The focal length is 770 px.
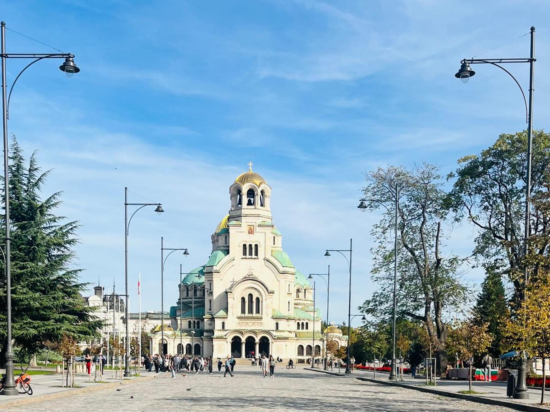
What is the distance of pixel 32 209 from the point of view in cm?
4921

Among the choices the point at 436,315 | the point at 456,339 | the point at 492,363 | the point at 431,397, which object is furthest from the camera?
the point at 492,363

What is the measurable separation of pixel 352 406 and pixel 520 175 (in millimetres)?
26099

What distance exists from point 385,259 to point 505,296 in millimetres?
10012

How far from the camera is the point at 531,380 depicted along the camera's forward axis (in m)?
36.8

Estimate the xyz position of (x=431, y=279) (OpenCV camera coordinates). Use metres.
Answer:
(9.79, 4.59, 48.11)

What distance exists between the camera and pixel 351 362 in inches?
2911

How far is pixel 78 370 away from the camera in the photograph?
54799 mm

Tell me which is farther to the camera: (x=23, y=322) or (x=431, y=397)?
(x=23, y=322)

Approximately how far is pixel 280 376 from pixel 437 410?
3849 centimetres

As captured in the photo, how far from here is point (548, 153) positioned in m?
42.3

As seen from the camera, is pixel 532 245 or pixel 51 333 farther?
pixel 51 333

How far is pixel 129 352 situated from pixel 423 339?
21070 mm

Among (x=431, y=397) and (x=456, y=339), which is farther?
(x=456, y=339)

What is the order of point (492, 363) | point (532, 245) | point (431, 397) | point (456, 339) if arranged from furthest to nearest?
point (492, 363)
point (456, 339)
point (431, 397)
point (532, 245)

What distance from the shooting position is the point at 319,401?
25044 millimetres

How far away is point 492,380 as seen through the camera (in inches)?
1958

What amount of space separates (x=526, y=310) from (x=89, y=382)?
21297 mm

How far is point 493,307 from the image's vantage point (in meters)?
46.8

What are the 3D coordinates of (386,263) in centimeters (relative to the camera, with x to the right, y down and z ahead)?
(723, 370, 4979)

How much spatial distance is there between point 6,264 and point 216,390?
1127cm

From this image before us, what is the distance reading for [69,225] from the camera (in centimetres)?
5003

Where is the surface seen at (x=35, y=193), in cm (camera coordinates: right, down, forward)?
(-1563, -79, 4971)
